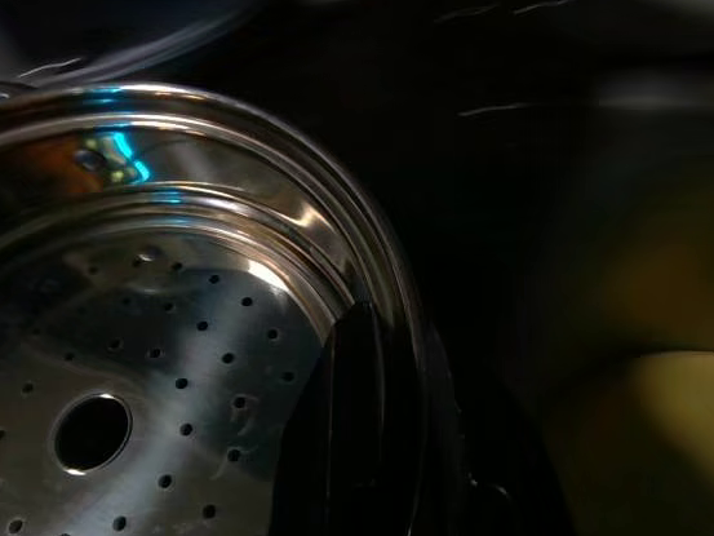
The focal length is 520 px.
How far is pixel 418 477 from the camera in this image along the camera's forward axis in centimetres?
7.8

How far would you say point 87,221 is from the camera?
0.214 metres

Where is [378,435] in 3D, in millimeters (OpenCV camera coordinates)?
(3, 25, 78)

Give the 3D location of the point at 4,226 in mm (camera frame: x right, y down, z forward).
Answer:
(-142, -17, 206)

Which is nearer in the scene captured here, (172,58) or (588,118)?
(588,118)

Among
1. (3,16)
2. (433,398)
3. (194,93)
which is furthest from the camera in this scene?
(3,16)

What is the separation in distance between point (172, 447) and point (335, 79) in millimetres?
194

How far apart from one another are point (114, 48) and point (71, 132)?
0.144 meters

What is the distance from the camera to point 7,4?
11.08 inches

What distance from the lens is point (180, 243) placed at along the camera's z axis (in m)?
0.214

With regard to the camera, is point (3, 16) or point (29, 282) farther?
point (3, 16)

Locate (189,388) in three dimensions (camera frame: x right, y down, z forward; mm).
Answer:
(-58, 41, 181)

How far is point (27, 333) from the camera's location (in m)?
0.201

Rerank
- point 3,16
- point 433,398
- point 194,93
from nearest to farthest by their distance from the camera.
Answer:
point 433,398, point 194,93, point 3,16

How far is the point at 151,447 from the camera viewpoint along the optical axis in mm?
170

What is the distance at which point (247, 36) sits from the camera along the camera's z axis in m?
0.319

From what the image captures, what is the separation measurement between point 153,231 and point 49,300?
48mm

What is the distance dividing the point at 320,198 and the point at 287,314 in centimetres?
5.0

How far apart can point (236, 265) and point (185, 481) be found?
8.0 centimetres

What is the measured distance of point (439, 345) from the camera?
0.089m

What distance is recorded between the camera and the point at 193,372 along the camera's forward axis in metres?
0.184

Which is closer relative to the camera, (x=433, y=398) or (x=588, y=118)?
(x=433, y=398)

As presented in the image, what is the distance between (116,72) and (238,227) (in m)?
0.161
